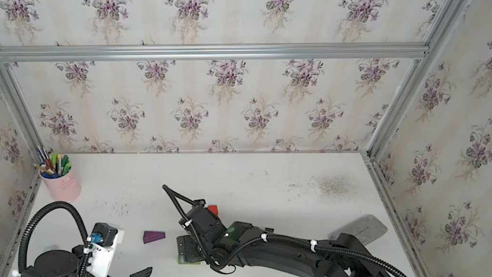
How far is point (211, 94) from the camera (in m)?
1.106
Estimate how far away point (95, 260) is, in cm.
56.3
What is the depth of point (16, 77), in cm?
102.6
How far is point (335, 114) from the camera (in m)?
1.165
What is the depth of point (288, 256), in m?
0.569
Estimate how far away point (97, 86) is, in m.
1.071
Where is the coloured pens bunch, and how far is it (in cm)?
(50, 165), 104.1 cm
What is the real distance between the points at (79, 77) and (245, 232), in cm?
71.7
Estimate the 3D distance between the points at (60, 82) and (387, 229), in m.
1.051
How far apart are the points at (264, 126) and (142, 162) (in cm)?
44.1
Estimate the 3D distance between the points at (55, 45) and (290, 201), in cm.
82.4
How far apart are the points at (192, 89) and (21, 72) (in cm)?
50.0
